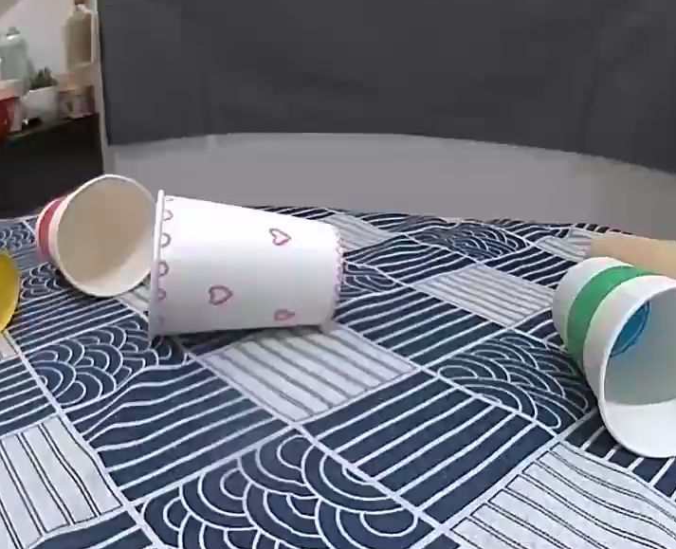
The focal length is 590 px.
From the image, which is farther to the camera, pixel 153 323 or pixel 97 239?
pixel 97 239

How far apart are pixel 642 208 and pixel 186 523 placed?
1094mm

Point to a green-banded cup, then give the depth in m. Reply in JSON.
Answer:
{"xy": [656, 354], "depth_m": 0.251}

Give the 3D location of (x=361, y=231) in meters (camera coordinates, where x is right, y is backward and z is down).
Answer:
(0.019, -0.479, -0.035)

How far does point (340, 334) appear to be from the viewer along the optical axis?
11.85 inches

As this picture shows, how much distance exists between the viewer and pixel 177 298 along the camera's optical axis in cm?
25.8

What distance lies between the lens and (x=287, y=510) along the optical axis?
0.589ft

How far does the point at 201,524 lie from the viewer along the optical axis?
0.17 m

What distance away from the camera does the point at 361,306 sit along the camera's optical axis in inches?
13.06

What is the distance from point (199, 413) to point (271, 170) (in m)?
0.92

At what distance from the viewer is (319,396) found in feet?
0.81

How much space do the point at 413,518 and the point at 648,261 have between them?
202 mm

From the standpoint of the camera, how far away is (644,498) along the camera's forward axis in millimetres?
182

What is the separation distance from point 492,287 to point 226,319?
0.601ft

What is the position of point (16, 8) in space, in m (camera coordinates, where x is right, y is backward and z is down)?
(-0.678, -1.038, -0.625)

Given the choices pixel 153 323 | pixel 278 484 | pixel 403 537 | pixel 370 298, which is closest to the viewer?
pixel 403 537

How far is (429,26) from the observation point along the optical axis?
38.57 inches

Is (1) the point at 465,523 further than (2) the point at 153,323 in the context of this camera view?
No
